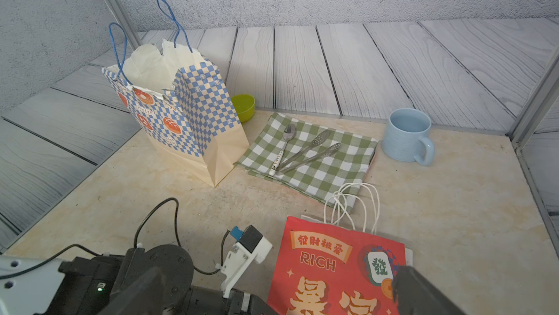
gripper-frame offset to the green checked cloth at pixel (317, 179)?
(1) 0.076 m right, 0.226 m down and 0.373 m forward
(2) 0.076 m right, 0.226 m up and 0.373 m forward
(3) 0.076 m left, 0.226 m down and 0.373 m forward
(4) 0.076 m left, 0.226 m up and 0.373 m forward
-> (1) 0.076 m right, 0.226 m down and 0.373 m forward
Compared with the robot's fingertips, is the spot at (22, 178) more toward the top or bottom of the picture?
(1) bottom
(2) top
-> (2) top
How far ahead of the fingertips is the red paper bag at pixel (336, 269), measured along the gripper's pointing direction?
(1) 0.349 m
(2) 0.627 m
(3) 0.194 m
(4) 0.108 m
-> (3) 0.194 m
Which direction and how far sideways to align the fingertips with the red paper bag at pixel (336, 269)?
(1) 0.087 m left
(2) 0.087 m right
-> (2) 0.087 m right
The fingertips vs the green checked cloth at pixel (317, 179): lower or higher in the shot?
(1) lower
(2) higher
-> (1) lower
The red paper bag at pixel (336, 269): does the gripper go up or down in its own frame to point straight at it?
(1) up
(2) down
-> (2) down
